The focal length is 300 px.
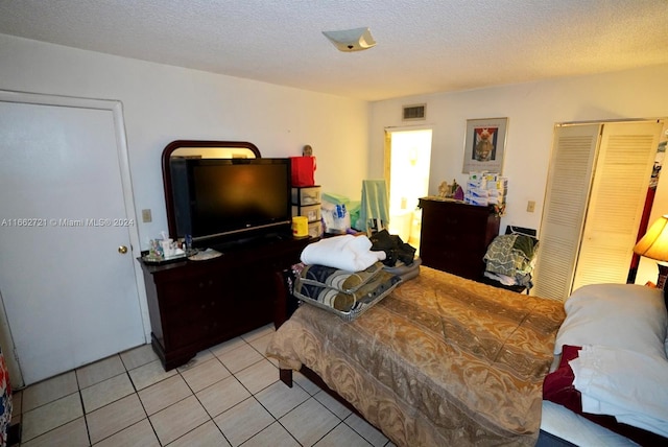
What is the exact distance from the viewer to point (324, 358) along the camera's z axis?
1669 millimetres

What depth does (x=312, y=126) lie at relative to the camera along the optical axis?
11.1ft

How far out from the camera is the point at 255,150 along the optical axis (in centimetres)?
289

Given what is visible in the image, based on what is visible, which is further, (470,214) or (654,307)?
(470,214)

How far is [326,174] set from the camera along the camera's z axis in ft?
12.0

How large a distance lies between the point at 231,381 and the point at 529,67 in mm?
3310

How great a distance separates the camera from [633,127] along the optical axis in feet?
7.87

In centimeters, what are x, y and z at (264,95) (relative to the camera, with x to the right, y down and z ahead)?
(-68, -125, 292)

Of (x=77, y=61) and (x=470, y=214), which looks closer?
(x=77, y=61)

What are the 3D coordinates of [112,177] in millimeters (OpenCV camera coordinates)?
(-1658, -347, 2229)

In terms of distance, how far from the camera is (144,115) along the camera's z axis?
7.52ft

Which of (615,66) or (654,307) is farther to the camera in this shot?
(615,66)

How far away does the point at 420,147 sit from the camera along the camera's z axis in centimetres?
480

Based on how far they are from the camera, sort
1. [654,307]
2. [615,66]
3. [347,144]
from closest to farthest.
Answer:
[654,307]
[615,66]
[347,144]

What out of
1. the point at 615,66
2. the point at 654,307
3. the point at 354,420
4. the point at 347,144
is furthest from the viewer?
the point at 347,144

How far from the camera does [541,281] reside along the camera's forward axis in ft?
10.0

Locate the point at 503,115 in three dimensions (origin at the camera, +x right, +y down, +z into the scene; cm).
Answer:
(171, -109, 301)

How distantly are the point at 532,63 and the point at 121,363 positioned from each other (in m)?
3.92

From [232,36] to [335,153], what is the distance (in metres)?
2.07

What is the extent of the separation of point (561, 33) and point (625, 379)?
1.75 metres

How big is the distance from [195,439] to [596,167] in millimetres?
3625

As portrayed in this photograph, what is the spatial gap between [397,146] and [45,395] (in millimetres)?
4620

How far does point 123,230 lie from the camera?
233 cm
